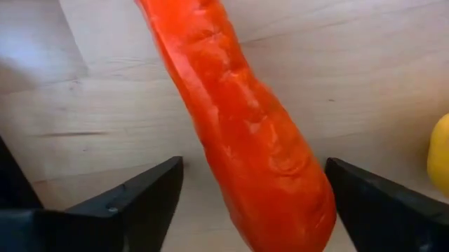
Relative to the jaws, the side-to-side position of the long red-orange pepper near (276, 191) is 0.6 cm right.
